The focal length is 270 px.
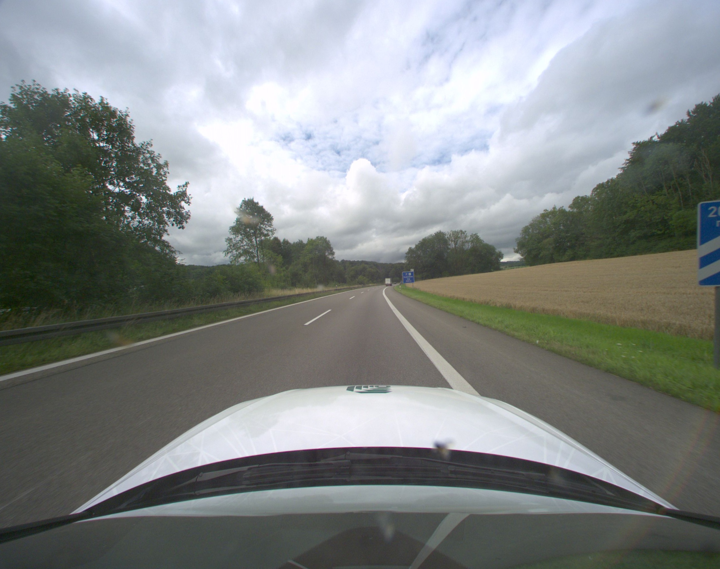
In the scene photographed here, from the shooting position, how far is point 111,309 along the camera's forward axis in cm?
1107

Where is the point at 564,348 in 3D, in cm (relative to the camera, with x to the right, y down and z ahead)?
(431, 139, 580)

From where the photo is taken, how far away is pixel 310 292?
99.9 ft

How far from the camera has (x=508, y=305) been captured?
2069 centimetres

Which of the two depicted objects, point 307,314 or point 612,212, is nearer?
point 307,314

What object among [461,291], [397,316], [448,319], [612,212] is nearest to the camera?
[448,319]

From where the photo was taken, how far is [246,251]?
53.1m

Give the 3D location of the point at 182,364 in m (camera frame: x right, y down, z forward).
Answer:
(-3.58, 1.59, 5.29)

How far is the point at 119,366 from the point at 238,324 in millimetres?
5474

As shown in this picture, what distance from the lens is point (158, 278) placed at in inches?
605

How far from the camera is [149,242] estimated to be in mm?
16459

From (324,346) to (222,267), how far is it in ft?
52.9

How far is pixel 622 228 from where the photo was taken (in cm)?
6476

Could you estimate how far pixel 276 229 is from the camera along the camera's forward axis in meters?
58.4

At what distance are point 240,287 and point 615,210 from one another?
8701 cm

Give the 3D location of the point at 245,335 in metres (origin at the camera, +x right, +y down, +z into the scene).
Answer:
(-3.73, 1.61, 8.41)

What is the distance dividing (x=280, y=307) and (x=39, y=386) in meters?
14.6

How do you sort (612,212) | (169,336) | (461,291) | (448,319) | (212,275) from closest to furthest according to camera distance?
(169,336) < (448,319) < (212,275) < (461,291) < (612,212)

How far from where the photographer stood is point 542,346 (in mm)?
6198

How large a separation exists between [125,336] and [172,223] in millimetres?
13993

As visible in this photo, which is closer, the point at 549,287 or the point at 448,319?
the point at 448,319

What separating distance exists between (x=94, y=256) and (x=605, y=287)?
2993 centimetres

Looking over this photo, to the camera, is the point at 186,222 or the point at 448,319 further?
the point at 186,222
